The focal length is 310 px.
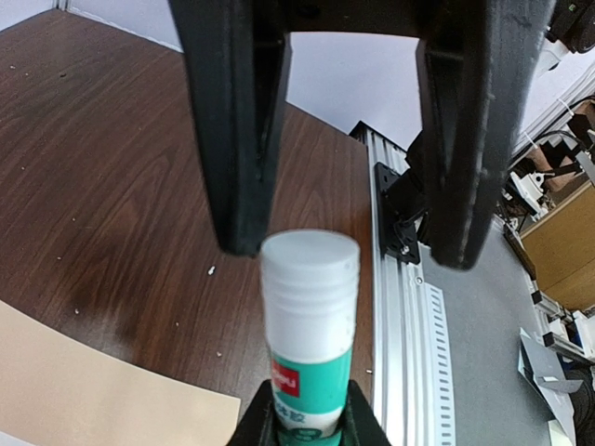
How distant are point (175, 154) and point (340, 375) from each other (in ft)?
1.073

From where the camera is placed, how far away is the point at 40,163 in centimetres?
23.0

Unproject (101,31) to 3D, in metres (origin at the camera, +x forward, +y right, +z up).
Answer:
(0.392, -0.359, 0.354)

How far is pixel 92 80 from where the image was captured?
1.059ft

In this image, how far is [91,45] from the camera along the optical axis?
1.182 ft

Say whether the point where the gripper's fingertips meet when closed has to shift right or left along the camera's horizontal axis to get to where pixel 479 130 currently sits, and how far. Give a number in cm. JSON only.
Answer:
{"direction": "right", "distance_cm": 2.5}

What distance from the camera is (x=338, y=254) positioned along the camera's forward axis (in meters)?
0.058

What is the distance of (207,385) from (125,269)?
0.115m

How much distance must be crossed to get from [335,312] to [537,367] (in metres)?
0.598

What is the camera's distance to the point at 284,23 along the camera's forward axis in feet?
0.276

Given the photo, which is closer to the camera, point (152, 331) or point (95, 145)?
point (152, 331)

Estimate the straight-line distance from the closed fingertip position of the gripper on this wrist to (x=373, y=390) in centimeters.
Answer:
22.5

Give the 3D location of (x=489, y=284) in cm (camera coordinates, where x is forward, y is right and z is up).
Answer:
(51.4, 34.5, -9.9)

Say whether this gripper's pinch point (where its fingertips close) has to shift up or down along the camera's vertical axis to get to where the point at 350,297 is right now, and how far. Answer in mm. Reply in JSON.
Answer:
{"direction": "up", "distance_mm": 40}

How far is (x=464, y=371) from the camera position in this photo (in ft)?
1.159

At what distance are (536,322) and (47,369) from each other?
813 millimetres

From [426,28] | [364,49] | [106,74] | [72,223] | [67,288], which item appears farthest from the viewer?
[364,49]

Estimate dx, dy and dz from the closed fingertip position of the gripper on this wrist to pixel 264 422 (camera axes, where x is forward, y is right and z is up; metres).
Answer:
(-0.023, -0.012, 0.004)

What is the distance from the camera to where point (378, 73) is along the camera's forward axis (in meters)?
0.524

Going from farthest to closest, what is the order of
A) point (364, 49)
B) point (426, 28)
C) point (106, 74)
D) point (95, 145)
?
point (364, 49)
point (106, 74)
point (95, 145)
point (426, 28)

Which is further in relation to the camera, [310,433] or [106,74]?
[106,74]

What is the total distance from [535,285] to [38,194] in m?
0.971

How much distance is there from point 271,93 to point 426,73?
43mm

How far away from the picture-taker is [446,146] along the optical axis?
64mm

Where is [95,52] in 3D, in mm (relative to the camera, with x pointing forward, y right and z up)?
(356, -327, 279)

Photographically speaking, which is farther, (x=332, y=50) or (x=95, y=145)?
(x=332, y=50)

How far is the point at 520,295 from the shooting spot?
57.0 cm
